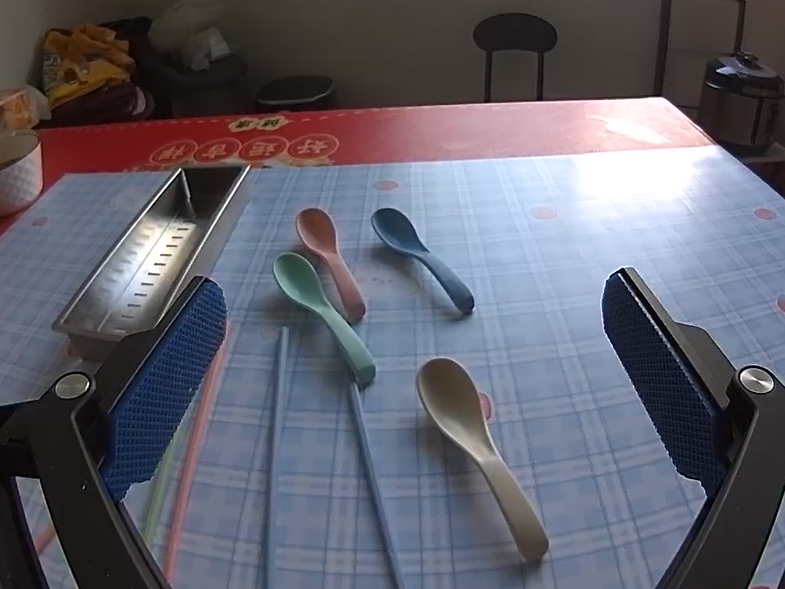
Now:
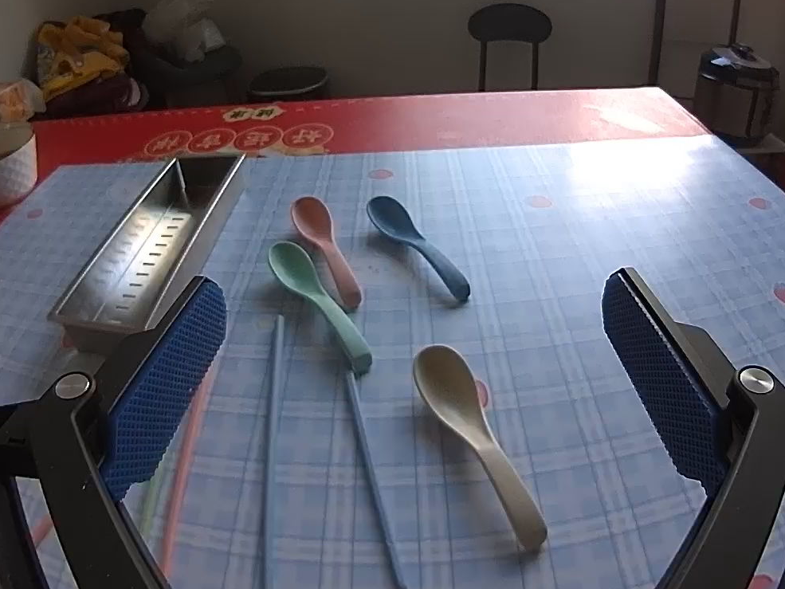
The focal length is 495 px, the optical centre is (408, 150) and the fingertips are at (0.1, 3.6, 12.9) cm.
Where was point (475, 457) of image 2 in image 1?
[477, 468]
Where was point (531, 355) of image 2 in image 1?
[535, 366]
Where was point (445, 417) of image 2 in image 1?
[448, 429]
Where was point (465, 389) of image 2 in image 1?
[468, 401]
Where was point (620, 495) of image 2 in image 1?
[622, 506]
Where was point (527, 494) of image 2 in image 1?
[528, 506]
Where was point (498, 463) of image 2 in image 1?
[500, 475]
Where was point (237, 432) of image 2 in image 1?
[241, 442]
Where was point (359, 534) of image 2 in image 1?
[361, 544]
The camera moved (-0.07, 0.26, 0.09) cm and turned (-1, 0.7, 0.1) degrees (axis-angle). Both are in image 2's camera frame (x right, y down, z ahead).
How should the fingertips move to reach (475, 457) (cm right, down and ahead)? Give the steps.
Same point in image 1: (477, 468)
Lens distortion: too large to triangulate
Depth by eye ≈ 24.7 cm
Right of the camera ≈ 3.9 cm
Down from the camera ≈ 18.0 cm
From the fingertips = (right, down, depth) - fingertips = (3.9, 18.0, 24.7) - (0.1, 3.6, 12.9) = (3.8, 14.4, 11.8) cm
Between the fingers? no
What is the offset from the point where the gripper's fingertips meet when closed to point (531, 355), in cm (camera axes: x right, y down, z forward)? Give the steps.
Same point in image 1: (535, 366)
Lens distortion: too large to triangulate
Depth by eye ≈ 31.6 cm
Right of the camera ≈ 8.6 cm
Down from the camera ≈ 14.3 cm
From the fingertips = (right, down, depth) - fingertips = (8.6, 14.3, 31.6) - (0.1, 3.6, 12.9) = (8.5, 10.7, 18.7) cm
Between the fingers? no
